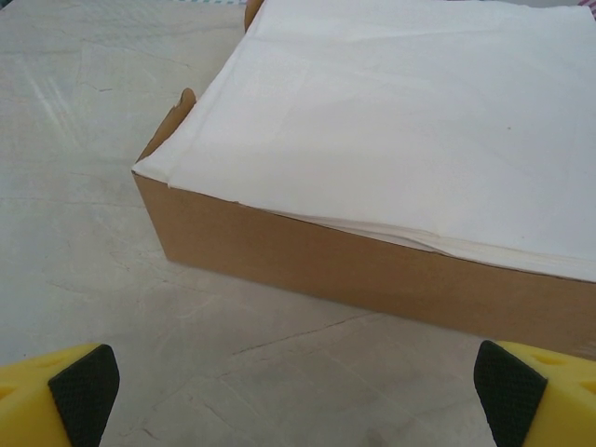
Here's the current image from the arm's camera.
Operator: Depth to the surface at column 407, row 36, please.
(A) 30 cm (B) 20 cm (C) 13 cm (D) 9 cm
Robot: (B) 20 cm
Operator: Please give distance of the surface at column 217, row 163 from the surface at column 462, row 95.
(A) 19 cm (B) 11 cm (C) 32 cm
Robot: (B) 11 cm
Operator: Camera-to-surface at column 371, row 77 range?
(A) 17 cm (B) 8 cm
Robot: (A) 17 cm
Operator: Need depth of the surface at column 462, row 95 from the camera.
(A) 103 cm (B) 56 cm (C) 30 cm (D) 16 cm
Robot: (D) 16 cm
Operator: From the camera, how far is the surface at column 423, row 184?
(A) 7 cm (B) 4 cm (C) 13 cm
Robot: (C) 13 cm
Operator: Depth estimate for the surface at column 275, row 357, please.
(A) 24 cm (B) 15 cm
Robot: (B) 15 cm
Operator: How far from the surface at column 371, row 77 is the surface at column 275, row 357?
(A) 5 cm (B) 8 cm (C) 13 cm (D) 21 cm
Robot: (C) 13 cm
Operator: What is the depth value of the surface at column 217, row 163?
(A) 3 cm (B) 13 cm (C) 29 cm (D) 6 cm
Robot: (B) 13 cm
